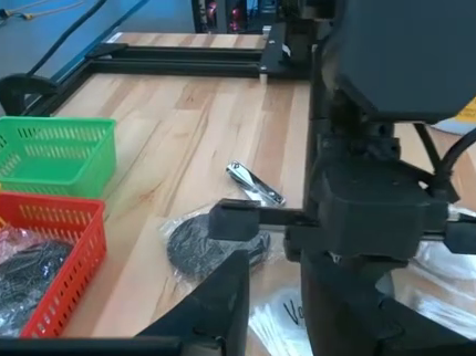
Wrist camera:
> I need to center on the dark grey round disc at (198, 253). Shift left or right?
Easy: left.
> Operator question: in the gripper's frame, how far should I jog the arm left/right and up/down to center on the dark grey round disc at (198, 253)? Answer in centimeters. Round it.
The gripper should go 6 centimeters to the left and 10 centimeters down.
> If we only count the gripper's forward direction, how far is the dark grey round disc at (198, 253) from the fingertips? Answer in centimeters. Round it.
Still 20 centimeters.
